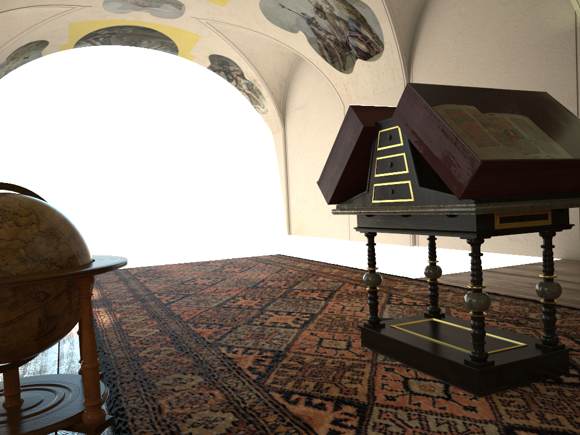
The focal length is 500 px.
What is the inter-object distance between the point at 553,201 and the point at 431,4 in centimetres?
1034

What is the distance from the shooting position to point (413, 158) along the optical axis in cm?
329

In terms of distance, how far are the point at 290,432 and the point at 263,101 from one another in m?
18.4

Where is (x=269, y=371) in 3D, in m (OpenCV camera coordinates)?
(-0.15, 1.06, 3.70)

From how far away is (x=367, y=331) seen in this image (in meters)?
4.13

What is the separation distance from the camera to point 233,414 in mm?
2970

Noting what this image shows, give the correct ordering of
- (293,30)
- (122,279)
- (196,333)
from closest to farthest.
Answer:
1. (196,333)
2. (122,279)
3. (293,30)

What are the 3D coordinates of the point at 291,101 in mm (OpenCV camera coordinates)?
(76, -4845, 19243)

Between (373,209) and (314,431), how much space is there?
1650mm

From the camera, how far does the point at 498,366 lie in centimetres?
307

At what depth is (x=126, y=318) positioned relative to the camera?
19.1ft

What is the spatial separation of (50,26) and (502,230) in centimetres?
1622

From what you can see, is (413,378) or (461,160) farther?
(413,378)

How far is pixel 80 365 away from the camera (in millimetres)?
4165

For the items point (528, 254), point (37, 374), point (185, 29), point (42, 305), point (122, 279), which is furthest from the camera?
point (185, 29)

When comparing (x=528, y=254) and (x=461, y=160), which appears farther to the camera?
(x=528, y=254)

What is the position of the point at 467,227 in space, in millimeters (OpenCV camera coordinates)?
(1076, -1, 3054)

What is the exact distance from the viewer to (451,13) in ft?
37.2

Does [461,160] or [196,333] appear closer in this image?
[461,160]

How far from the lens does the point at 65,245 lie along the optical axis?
2.56 metres

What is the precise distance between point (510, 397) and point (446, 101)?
1.83m

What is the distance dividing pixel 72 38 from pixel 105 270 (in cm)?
1726

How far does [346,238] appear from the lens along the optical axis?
1614 centimetres
